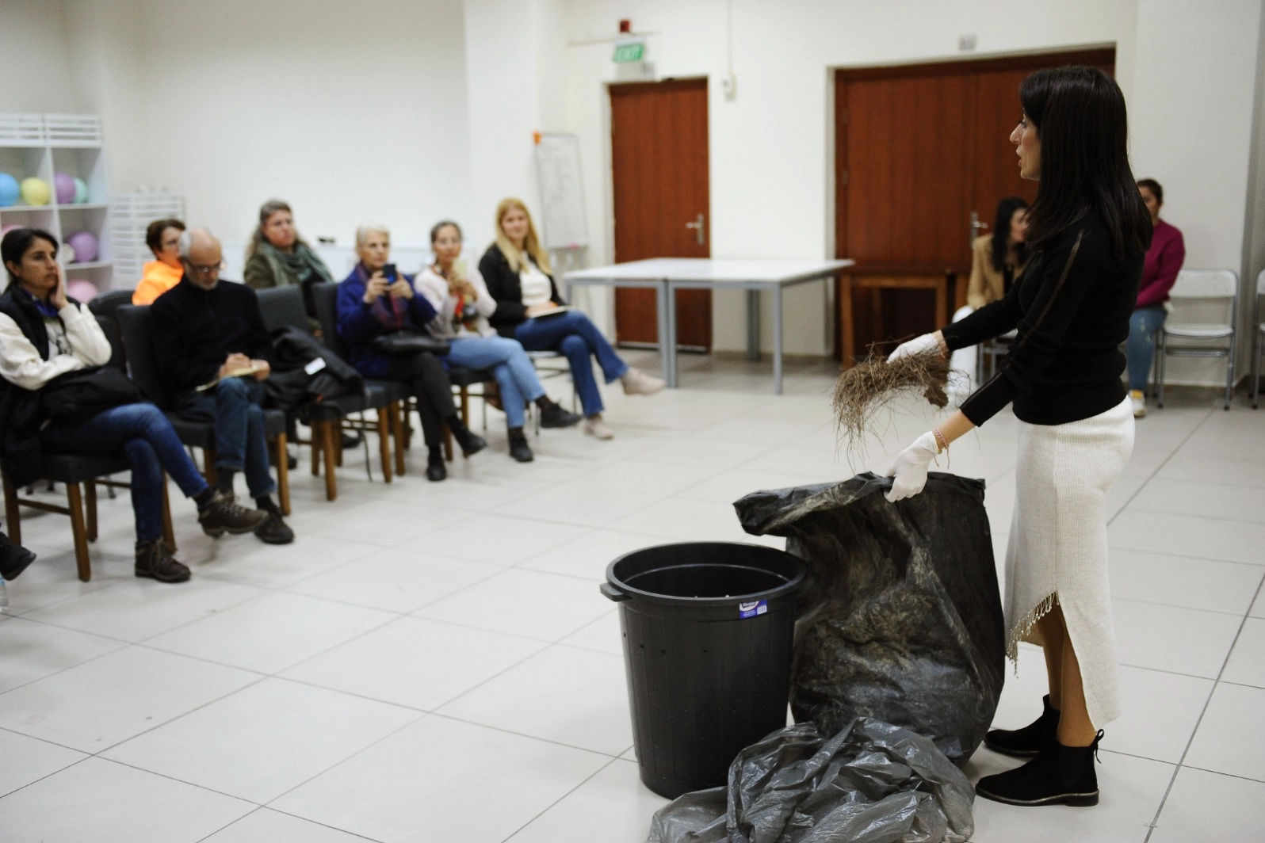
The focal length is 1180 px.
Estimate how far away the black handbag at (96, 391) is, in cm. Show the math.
Edges: (41, 408), (128, 378)
Physical size ≈ 31.4 cm
Apparent size = √((128 - 41)² + (408 - 378)²) = 92 px
Depth = focal length · physical size / apparent size = 1180 · 31.4 / 92 = 402.7 cm
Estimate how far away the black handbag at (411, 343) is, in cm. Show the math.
Edges: (371, 343), (449, 342)
Physical size ≈ 35.0 cm
Apparent size = √((449 - 371)² + (343 - 342)²) = 78 px
Depth = focal length · physical size / apparent size = 1180 · 35.0 / 78 = 529.5 cm
